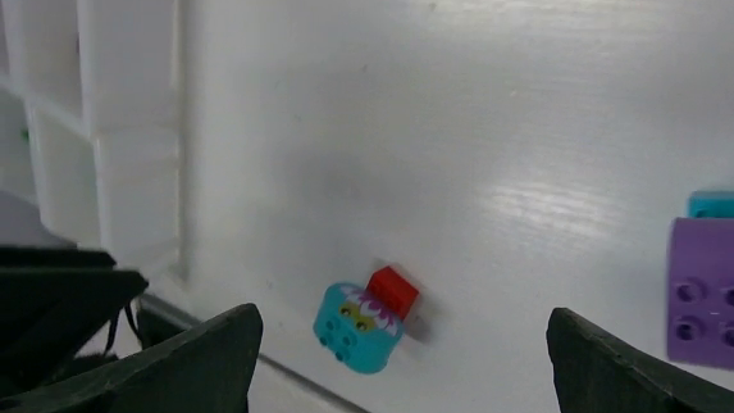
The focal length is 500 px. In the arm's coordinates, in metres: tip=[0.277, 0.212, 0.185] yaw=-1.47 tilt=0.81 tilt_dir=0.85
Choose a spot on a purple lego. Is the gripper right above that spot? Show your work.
Purple lego: at (715, 254)
Going straight down, the gripper lands at: (588, 211)
Offset right in the picture: about 0.070 m
Offset up in the picture: about 0.006 m (as if seen from straight overhead; perspective puts the point's pixel below the landing spot)
Picture right, in the arm's axes = (cos(yaw), sin(yaw)) = (cos(-1.47), sin(-1.47)) = (0.101, -0.995)
Picture up, in the arm's axes = (-sin(yaw), cos(yaw)) = (0.995, 0.101)
Move = offset right * picture right + offset up * picture up = 0.070 * (0.101, -0.995) + 0.006 * (0.995, 0.101) = (0.013, -0.069) m
Target = tip + move = (0.277, 0.212) + (0.013, -0.069) = (0.290, 0.143) m
Length of the move = sqrt(0.013^2 + (-0.069)^2) = 0.070 m
Lined up (within 0.02 m)? 0.070 >= 0.02, so no
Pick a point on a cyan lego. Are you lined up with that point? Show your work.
Cyan lego: at (354, 325)
Going straight down, the gripper lands at: (588, 211)
Offset right in the picture: about -0.130 m
Offset up in the picture: about -0.085 m
Picture right, in the arm's axes = (cos(yaw), sin(yaw)) = (cos(-1.47), sin(-1.47)) = (0.101, -0.995)
Picture up, in the arm's axes = (-sin(yaw), cos(yaw)) = (0.995, 0.101)
Move = offset right * picture right + offset up * picture up = -0.130 * (0.101, -0.995) + (-0.085) * (0.995, 0.101) = (-0.098, 0.121) m
Target = tip + move = (0.277, 0.212) + (-0.098, 0.121) = (0.179, 0.333) m
Length of the move = sqrt((-0.098)^2 + 0.121^2) = 0.156 m
Lined up (within 0.02 m)? 0.156 >= 0.02, so no
